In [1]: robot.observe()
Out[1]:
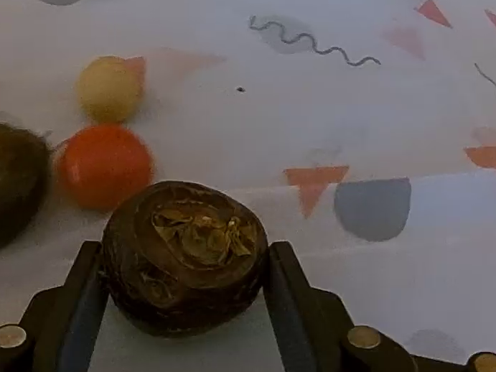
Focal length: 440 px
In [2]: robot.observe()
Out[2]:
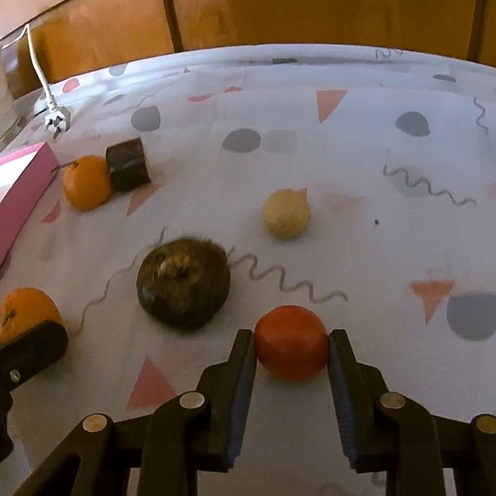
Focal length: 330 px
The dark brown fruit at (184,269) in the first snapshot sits 0.103 m from the camera.
